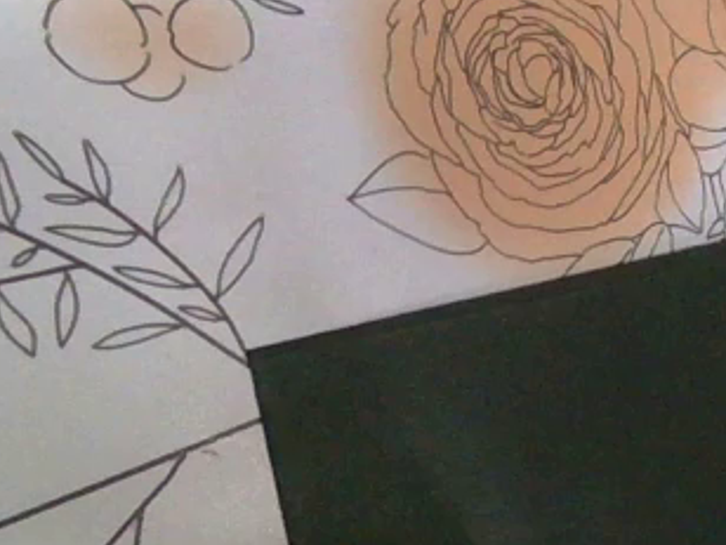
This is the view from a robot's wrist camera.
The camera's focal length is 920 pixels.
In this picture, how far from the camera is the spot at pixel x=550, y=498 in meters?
~0.099 m.

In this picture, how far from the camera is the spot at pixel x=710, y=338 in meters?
~0.108 m.

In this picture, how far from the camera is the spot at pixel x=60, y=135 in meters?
~0.086 m.

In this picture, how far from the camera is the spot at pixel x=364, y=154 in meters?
~0.096 m.

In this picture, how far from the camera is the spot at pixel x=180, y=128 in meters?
~0.090 m.

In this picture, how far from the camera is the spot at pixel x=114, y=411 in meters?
~0.085 m.

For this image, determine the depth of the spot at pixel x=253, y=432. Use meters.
~0.089 m.

